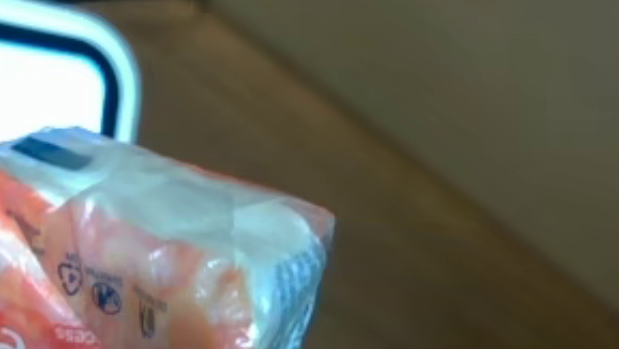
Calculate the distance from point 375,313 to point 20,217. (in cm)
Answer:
30.9
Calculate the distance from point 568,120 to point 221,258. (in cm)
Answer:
31.0
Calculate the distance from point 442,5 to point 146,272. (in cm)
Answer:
25.4
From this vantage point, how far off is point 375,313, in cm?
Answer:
38.6
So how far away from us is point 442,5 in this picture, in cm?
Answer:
31.4
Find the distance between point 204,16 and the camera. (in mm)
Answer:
344
